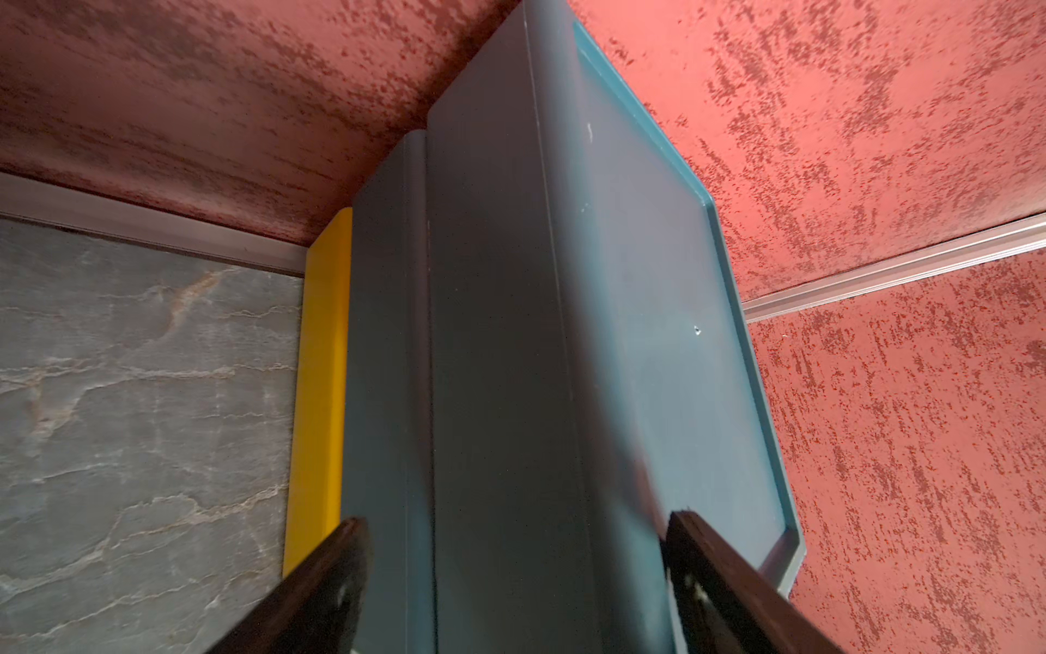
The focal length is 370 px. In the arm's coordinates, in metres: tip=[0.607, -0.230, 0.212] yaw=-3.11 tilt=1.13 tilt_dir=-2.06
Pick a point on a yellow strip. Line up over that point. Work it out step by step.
Yellow strip: pixel (314, 494)
Where the gripper would land: (519, 531)
Offset right in the image ≈ -0.002 m
Offset up in the image ≈ 0.012 m
Image right, in the arm's axes = (cos(yaw), sin(yaw)) = (cos(-3.11), sin(-3.11)) = (-1.000, -0.032)
Image up, in the arm's axes = (-sin(yaw), cos(yaw)) = (0.032, -1.000)
Move = offset right · image right + offset up · image up = -0.002 · (-1.000, -0.032) + 0.012 · (0.032, -1.000) = (0.002, -0.012) m
Target = tip + move = (0.607, -0.230) + (0.002, -0.012) = (0.609, -0.242) m
Distance to move = √(0.002² + (-0.012)²) = 0.012 m
Lined up already (within 0.02 m)? 0.012 < 0.02, so yes
